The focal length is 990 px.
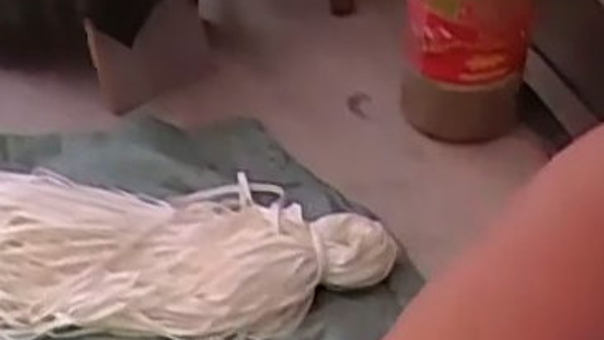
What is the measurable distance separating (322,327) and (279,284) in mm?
66

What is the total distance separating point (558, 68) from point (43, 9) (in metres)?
0.76

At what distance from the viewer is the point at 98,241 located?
1026mm

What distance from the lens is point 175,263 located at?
1.04m

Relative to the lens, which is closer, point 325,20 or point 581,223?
point 581,223

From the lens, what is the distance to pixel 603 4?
1385mm

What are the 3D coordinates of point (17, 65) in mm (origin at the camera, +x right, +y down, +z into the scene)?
(-426, -157, 1484)

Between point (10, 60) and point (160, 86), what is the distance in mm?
274

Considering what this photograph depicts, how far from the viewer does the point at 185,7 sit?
1409 millimetres

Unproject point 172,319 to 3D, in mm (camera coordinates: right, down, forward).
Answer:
(-131, 150, 991)

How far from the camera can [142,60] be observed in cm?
130.7

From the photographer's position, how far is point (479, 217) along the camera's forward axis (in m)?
1.23

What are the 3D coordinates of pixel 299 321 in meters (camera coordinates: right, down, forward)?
(-0.003, 0.156, 1.018)

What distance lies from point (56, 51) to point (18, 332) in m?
0.48

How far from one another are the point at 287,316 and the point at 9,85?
572mm

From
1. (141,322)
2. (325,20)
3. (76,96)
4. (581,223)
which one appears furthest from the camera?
(325,20)

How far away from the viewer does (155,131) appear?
1238 millimetres

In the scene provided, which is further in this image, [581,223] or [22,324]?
[22,324]

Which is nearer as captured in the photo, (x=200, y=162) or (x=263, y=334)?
(x=263, y=334)

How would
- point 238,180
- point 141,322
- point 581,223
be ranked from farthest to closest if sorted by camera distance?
point 238,180
point 141,322
point 581,223

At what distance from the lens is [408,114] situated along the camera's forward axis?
133.0 cm

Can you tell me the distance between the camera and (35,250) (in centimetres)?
102.5

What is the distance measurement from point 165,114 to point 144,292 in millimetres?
396
